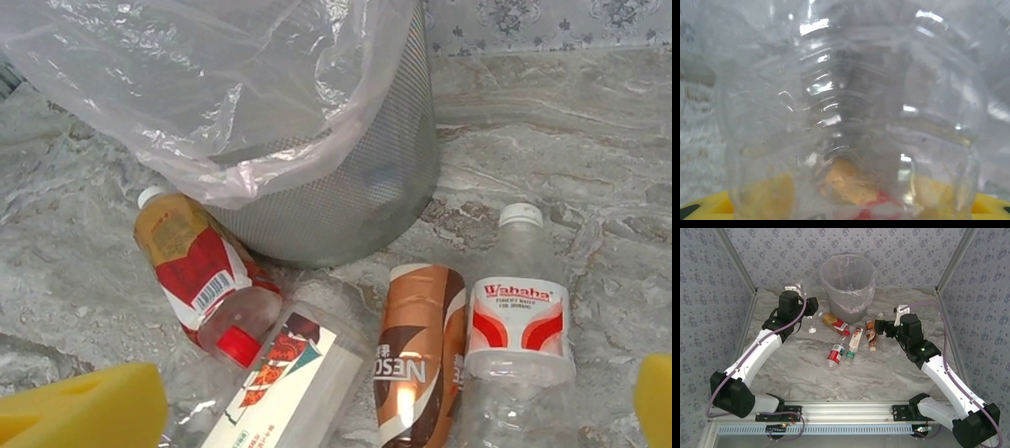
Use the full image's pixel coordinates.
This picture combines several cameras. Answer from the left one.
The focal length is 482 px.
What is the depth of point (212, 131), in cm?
21.9
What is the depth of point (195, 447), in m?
0.339
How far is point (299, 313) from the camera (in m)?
0.311
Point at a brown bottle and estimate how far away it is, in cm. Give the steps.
Position in the image: (411, 379)
Endpoints: (374, 375), (461, 385)
Span in the image = √((461 - 374)² + (385 - 375)²) = 88 px
Actual span ≈ 5.3 cm
Depth = focal length · actual span / span in the image = 482 · 5.3 / 88 = 29.0 cm
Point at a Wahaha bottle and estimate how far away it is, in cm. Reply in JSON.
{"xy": [519, 329], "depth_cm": 28.1}
